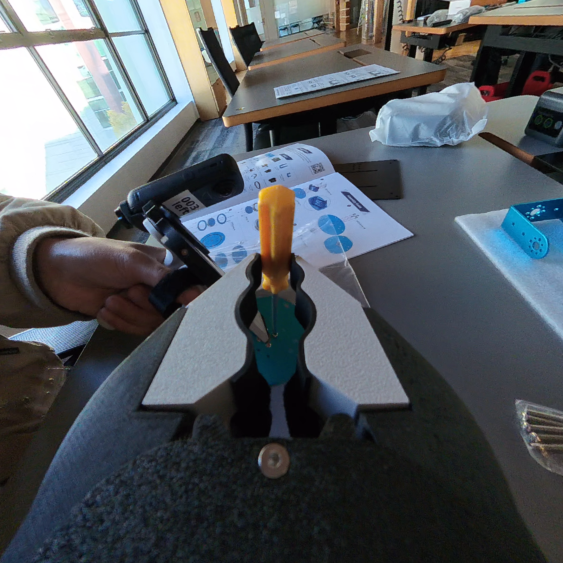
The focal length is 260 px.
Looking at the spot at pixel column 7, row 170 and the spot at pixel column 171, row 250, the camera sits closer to the spot at pixel column 171, row 250.
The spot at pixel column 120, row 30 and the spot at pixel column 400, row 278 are 448.7cm apart.
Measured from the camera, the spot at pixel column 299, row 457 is 5.0cm away.
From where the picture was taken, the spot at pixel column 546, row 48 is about 118.4cm away.
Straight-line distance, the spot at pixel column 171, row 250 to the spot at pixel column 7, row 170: 237.1cm.
